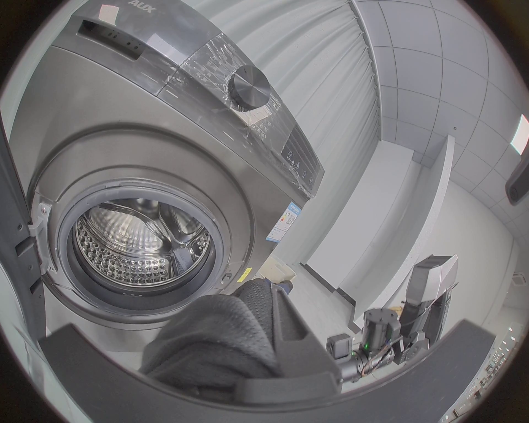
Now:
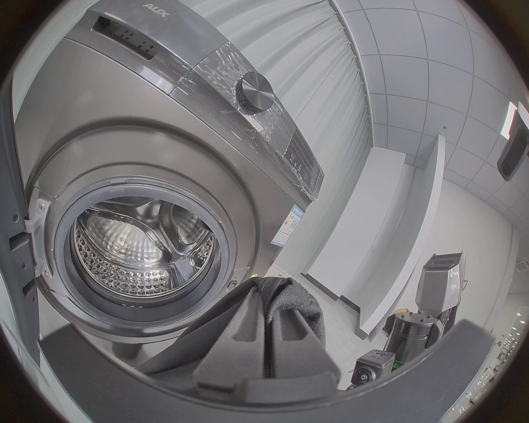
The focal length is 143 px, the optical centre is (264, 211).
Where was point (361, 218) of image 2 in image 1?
[363, 212]
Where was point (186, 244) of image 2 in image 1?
[185, 233]
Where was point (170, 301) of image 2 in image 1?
[169, 290]
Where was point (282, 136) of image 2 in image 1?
[279, 133]
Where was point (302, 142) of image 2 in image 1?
[301, 139]
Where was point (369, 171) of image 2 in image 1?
[375, 165]
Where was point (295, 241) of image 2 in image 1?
[295, 232]
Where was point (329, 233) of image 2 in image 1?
[330, 226]
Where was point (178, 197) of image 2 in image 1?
[171, 198]
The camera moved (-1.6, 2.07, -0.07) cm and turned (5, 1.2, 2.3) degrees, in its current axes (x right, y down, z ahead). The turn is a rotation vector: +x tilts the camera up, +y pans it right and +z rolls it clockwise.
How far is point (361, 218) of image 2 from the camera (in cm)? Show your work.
In image 1: (363, 212)
Lens distortion: too large to triangulate
Depth ≈ 211.4 cm
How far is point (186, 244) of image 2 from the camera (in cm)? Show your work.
In image 1: (185, 233)
Lens distortion: too large to triangulate
Depth ≈ 53.4 cm
